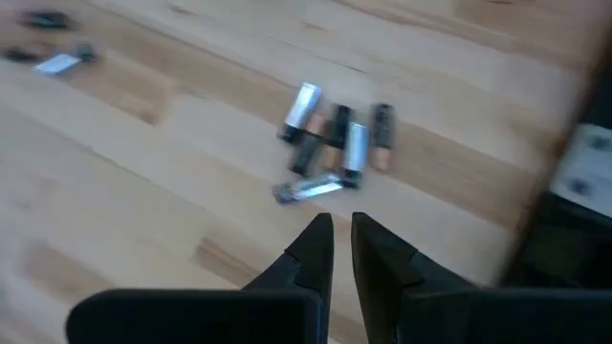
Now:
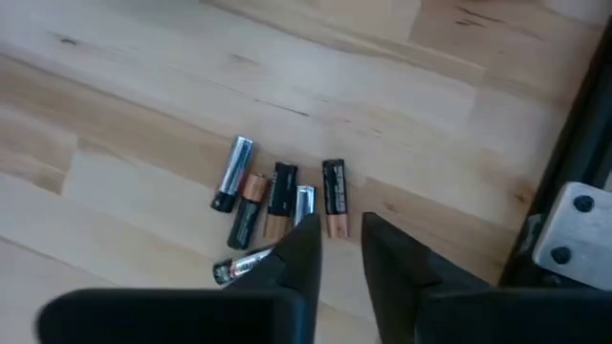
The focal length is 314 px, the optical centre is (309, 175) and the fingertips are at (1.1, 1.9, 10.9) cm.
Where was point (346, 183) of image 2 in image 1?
[392, 126]
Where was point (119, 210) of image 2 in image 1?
[201, 141]
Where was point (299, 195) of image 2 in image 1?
[353, 131]
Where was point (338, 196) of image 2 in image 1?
[386, 133]
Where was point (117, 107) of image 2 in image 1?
[208, 60]
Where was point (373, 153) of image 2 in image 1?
[416, 103]
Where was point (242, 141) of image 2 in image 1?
[306, 87]
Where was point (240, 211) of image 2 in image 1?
[302, 142]
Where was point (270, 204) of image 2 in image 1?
[328, 137]
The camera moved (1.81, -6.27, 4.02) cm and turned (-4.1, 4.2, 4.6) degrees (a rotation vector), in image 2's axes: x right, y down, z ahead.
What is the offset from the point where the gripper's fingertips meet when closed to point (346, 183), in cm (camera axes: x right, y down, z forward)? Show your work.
In image 1: (392, 126)
Lens distortion: small
Without the rotation = (392, 126) rotated by (4.1, -4.2, -4.6) degrees = (364, 98)
Shift in y = 98 - 183 = -85 px
Pixels from centre = 98 - 175 = -77 px
Depth = (focal length * move down - pixels from centre * move ahead) / shift = (314 * (-6.27) - (-77) * 4.02) / (-85) = (-1968.78 - (-309.54)) / (-85) = -1659.24 / (-85) = 19.5 cm
Right of the camera = (x - centre x) * depth / focal length = (346 - 309) * 19.5 / 314 = 2.3 cm
Down from the camera = (y - centre y) * depth / focal length = (183 - 175) * 19.5 / 314 = 0.5 cm
Offset = (right, down, depth) - fingertips = (2.3, 0.5, 19.5) - (1.1, 1.9, 10.9) = (1.2, -1.4, 8.6) cm
If I closed now, would that point be between the fingertips? no
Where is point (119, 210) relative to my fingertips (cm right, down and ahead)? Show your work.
In image 1: (201, 141)
Lens distortion: small
Without the rotation = (201, 141) rotated by (4.1, -4.2, -4.6) degrees = (170, 127)
Shift in y = 127 - 210 = -83 px
Pixels from centre = 127 - 175 = -48 px
Depth = (focal length * move down - pixels from centre * move ahead) / shift = (314 * (-6.27) - (-48) * 4.02) / (-83) = (-1968.78 - (-192.96)) / (-83) = -1775.82 / (-83) = 21.4 cm
Right of the camera ~ -13.2 cm
Down from the camera ~ 2.4 cm
Offset = (right, down, depth) - fingertips = (-13.2, 2.4, 21.4) - (1.1, 1.9, 10.9) = (-14.3, 0.5, 10.5) cm
If I closed now, would that point be between the fingertips? no
